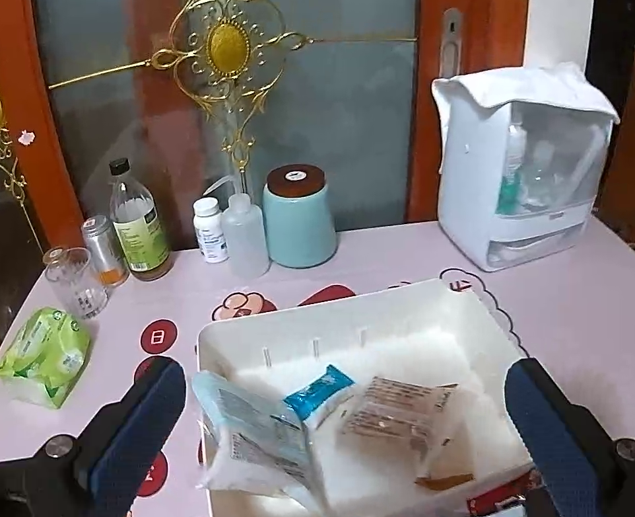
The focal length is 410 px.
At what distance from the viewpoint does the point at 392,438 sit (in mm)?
359

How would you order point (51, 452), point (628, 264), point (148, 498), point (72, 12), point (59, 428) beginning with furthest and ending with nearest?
point (628, 264), point (72, 12), point (59, 428), point (148, 498), point (51, 452)

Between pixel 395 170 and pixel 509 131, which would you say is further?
pixel 395 170

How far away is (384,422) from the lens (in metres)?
0.369

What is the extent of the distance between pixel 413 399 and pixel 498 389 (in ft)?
0.355

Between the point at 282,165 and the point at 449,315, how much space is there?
1.193 ft

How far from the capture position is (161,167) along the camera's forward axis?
0.628m

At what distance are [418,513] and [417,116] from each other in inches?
22.48

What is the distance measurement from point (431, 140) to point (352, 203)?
0.183 meters

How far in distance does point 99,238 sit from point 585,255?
0.821 m

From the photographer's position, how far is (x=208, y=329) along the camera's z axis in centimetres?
42.6

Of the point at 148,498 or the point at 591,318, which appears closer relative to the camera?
the point at 148,498

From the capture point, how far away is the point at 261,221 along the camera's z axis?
592 millimetres

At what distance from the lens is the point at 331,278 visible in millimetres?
614

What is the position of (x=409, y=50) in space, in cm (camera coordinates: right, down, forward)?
(14.3, -33.0, 57.5)

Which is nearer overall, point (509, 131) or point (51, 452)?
point (51, 452)

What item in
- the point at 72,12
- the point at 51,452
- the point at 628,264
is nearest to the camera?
the point at 51,452

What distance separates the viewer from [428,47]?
0.562 meters

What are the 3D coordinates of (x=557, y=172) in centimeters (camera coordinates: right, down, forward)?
(35.8, -12.8, 52.4)

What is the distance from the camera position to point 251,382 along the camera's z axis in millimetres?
466

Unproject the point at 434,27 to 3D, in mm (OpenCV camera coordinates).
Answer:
(178, -359, 542)

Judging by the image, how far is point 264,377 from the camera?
47.0cm

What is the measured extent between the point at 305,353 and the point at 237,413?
163 mm
